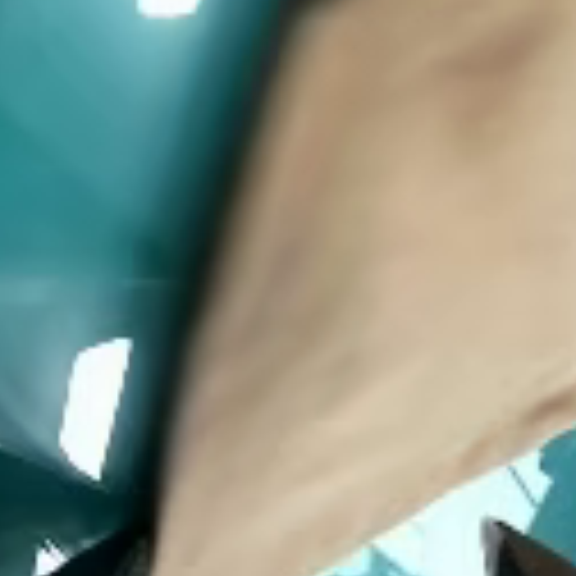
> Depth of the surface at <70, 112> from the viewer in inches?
Close to 4.4 inches.
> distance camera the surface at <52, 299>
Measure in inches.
4.8 inches, roughly.
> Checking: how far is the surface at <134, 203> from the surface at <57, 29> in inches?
~1.0 inches
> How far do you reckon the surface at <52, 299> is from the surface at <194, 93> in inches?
~1.1 inches
